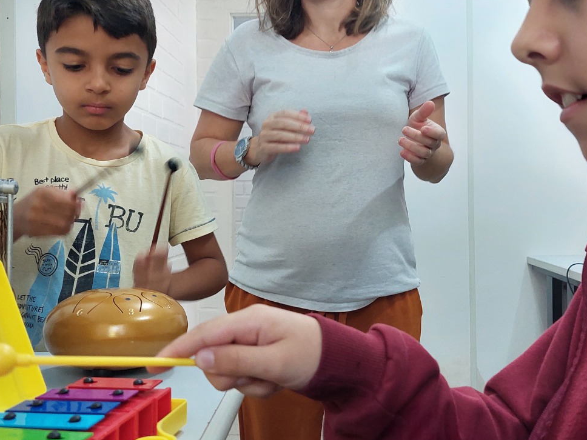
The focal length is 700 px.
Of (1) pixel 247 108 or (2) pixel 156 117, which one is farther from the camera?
(2) pixel 156 117

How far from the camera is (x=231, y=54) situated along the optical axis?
1.39 meters

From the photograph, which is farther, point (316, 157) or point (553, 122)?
point (553, 122)

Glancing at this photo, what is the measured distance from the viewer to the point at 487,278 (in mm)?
2478

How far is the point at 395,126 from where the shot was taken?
1328 millimetres

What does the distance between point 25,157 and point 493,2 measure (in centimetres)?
178

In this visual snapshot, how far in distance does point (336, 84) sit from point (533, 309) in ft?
4.95

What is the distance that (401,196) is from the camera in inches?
53.1

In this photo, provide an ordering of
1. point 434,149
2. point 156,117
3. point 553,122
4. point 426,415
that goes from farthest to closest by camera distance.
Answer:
point 156,117 → point 553,122 → point 434,149 → point 426,415

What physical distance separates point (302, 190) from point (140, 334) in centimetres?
56

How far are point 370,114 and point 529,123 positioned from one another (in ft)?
4.52

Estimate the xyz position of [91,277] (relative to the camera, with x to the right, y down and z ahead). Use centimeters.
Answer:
(-37, 10, 130)

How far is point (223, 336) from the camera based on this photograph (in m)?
0.57

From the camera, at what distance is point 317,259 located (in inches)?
49.9

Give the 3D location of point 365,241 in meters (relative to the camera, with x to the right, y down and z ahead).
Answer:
(0.13, 0.04, 1.28)

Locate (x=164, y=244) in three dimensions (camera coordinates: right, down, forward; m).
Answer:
(-0.24, 0.05, 1.31)

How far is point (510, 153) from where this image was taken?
249cm

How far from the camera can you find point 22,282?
1262 mm

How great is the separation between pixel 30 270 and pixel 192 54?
2.92m

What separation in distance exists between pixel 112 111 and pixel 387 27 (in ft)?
1.85

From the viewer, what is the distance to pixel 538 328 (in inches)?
97.2

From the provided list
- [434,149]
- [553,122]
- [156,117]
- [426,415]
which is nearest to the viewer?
[426,415]
